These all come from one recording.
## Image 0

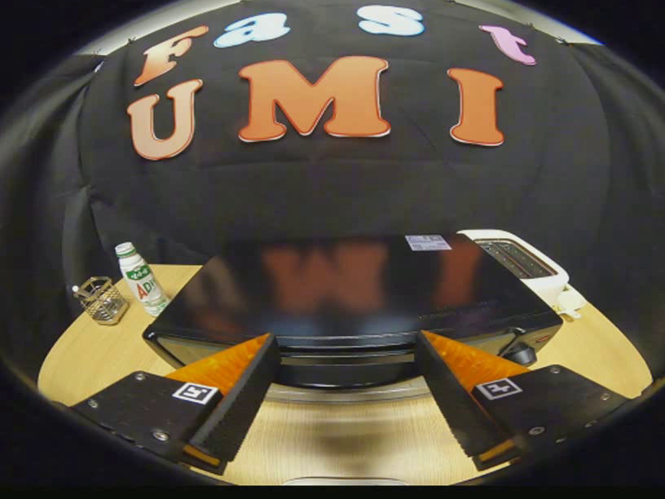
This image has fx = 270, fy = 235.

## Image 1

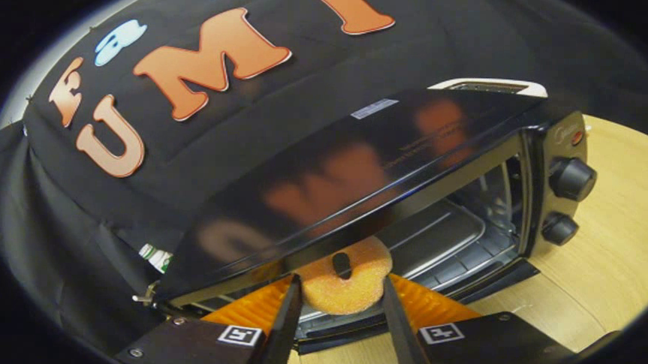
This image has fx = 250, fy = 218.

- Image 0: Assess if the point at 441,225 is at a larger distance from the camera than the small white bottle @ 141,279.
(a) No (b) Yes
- b
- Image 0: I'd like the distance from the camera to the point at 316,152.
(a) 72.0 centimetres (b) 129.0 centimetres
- a
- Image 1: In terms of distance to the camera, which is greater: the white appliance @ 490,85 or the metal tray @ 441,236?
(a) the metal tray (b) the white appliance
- b
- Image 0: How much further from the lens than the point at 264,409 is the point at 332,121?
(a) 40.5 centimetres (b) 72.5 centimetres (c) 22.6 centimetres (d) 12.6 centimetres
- a
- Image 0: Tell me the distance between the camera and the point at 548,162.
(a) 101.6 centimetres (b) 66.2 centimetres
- b
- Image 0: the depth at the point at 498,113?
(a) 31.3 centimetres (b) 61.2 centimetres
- b
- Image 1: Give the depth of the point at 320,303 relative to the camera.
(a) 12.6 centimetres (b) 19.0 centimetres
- a
